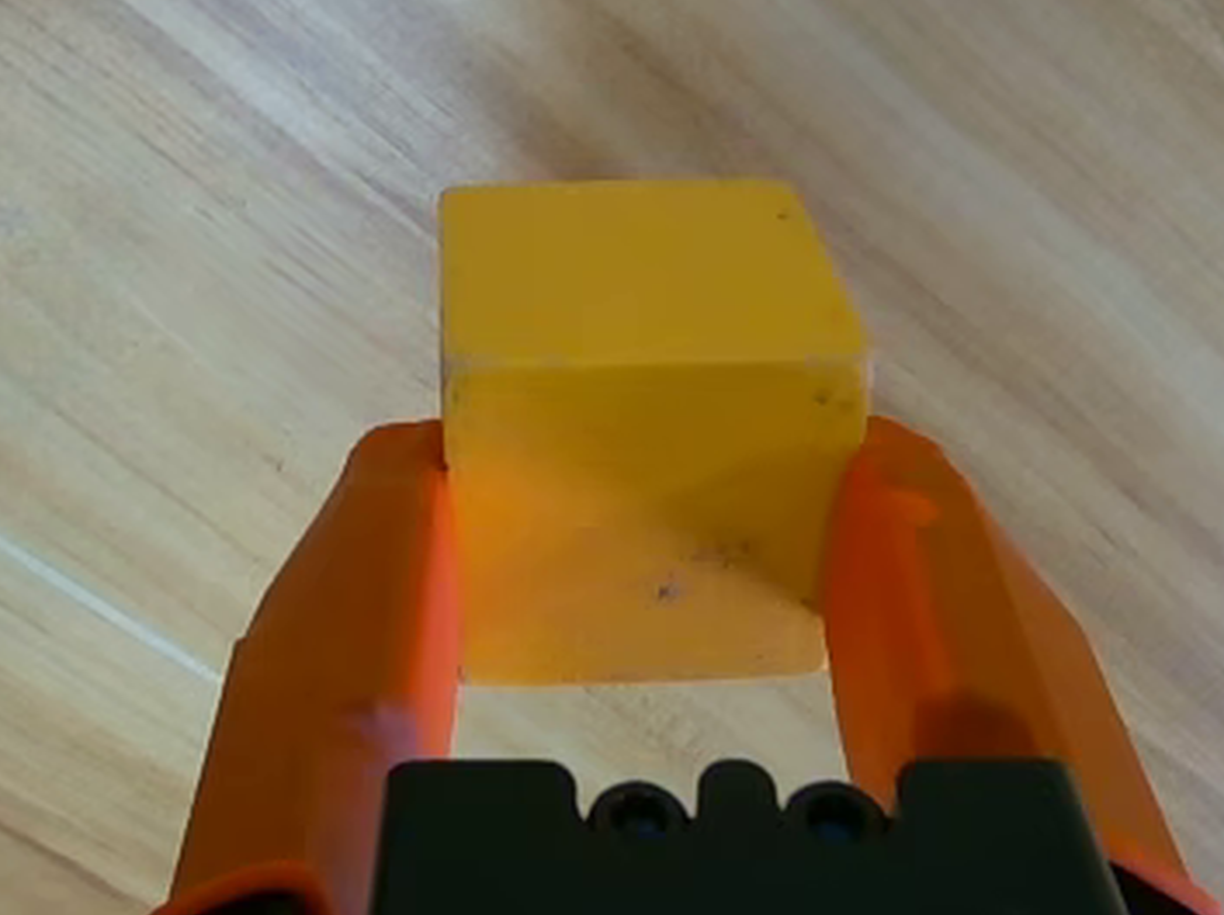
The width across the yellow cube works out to 0.040 metres.
